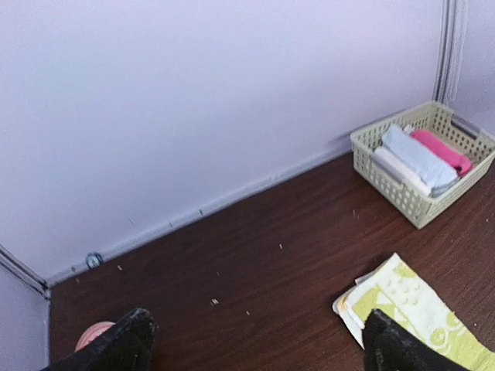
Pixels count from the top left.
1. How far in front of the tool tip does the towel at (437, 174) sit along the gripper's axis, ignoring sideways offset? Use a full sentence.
Counting only the direction the gripper points, the towel at (437, 174) is ahead of the jaw tips by 28 centimeters.
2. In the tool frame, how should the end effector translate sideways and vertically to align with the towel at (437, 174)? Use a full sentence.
In the gripper's frame, pointing the fingers straight at the towel at (437, 174) calls for a shift of 30 centimeters to the right and 3 centimeters down.
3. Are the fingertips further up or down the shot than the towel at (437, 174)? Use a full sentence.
In the shot, the fingertips appear further down.
